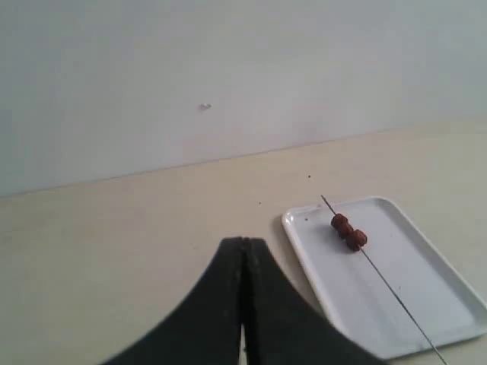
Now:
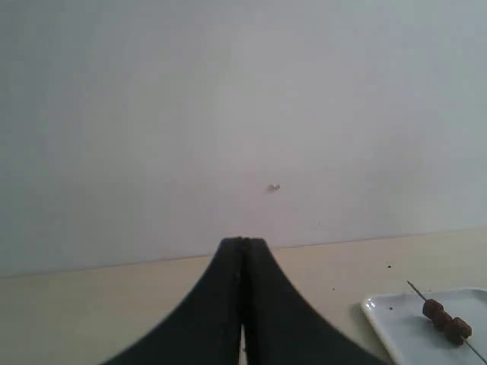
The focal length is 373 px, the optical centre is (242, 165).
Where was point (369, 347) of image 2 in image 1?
[284, 259]
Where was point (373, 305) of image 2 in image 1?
[291, 218]
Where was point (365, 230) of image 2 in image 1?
[291, 139]
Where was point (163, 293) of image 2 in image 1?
[101, 218]
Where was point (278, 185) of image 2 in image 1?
[208, 104]
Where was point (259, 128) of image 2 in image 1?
[186, 46]
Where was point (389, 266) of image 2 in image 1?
[308, 176]
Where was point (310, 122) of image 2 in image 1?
[239, 38]
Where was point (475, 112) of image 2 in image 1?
[401, 22]
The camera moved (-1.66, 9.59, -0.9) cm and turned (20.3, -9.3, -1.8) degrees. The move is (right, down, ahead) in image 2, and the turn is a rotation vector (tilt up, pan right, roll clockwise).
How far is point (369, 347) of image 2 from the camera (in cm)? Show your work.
Same point in image 1: (284, 259)
Lens distortion: small
Without the rotation = (284, 259) rotated by (-20.3, 9.3, 1.8) degrees = (355, 431)
Disparity in y = 431 - 347 = 84 px
Pixels from centre = 431 - 165 = 266 px
Depth = (focal length · move down - pixels from centre · move ahead) / disparity = (373 · 9.59 - 266 · (-0.9)) / 84 = (3577.07 - (-239.4)) / 84 = 3816.47 / 84 = 45.4 cm
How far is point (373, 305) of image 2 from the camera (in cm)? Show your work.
Same point in image 1: (291, 218)
Lens distortion: small
Without the rotation = (291, 218) rotated by (-20.3, 9.3, 1.8) degrees = (362, 375)
Disparity in y = 375 - 305 = 70 px
Pixels from centre = 375 - 165 = 210 px
Depth = (focal length · move down - pixels from centre · move ahead) / disparity = (373 · 9.59 - 210 · (-0.9)) / 70 = (3577.07 - (-189)) / 70 = 3766.07 / 70 = 53.8 cm
